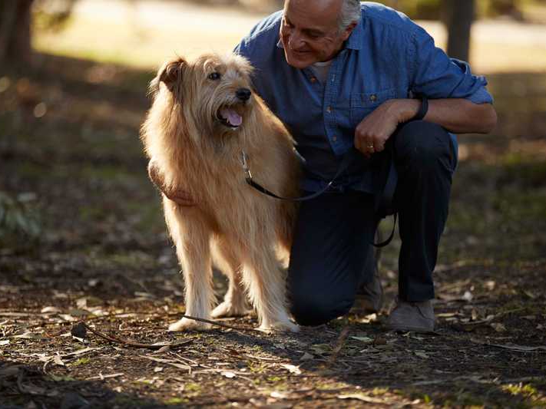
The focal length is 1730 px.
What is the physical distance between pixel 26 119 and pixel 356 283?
48.1ft

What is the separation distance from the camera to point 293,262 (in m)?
9.78

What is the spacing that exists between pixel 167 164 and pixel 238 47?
3.55 ft

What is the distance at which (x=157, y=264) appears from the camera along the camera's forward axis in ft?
42.3

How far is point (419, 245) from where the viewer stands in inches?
355

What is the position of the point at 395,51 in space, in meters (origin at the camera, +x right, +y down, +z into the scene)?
(0.64, -0.80, 9.05)

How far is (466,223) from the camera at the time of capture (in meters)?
15.3

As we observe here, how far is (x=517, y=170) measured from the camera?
19.0 m

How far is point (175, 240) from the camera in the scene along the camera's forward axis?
9.41 metres

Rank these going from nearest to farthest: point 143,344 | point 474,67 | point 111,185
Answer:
point 143,344 → point 111,185 → point 474,67

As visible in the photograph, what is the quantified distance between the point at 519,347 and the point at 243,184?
64.0 inches

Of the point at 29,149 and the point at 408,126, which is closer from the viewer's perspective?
the point at 408,126

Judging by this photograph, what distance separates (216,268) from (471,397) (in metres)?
6.56

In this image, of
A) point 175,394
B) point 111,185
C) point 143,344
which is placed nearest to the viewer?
point 175,394

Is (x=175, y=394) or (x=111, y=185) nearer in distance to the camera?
(x=175, y=394)

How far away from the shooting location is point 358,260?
989 centimetres

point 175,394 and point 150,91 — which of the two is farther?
point 150,91

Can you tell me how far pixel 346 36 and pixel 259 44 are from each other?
0.72 metres

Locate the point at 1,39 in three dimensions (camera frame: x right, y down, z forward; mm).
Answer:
(-4649, -2824, 29521)

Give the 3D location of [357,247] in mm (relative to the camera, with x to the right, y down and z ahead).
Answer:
(483, 246, 9874)

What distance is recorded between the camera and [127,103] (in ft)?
93.6

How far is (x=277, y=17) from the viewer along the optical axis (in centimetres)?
945

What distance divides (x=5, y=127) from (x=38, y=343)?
46.8 feet
